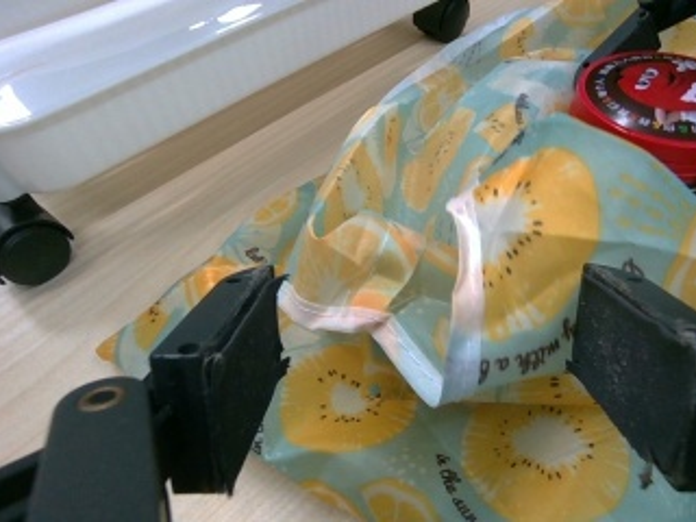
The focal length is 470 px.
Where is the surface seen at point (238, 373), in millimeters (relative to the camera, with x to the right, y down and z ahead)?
(-18, 18, 79)

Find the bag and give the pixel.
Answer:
[536,205]

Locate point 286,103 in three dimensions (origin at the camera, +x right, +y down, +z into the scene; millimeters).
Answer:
(-40, -103, 314)

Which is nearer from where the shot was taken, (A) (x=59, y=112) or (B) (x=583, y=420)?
(B) (x=583, y=420)

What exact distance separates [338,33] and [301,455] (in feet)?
0.72

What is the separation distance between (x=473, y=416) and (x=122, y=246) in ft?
0.62

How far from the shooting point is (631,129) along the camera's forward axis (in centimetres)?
15.1

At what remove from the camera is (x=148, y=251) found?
24.2 cm

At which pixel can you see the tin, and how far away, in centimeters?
(666, 98), 15.6 centimeters

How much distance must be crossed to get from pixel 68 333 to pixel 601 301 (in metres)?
0.21

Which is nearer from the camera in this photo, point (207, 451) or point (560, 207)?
point (207, 451)

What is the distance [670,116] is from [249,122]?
0.23 meters

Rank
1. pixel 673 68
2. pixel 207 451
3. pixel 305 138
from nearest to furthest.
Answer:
pixel 207 451
pixel 673 68
pixel 305 138

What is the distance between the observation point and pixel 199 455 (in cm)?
7.2

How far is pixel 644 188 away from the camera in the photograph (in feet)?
0.32

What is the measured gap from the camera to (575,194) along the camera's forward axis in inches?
3.69

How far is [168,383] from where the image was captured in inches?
2.76

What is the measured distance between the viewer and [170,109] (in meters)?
0.23

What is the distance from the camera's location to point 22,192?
211mm
